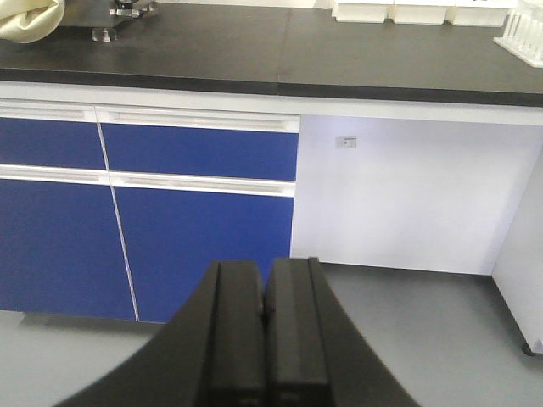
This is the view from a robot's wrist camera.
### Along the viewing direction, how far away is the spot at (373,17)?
114.4 cm

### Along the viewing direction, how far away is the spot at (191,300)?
9.2 cm

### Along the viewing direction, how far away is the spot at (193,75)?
74.4 cm

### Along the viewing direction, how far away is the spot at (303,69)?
78.4 cm

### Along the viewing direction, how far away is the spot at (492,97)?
71.1 cm

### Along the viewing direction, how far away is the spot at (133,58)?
82.2 cm

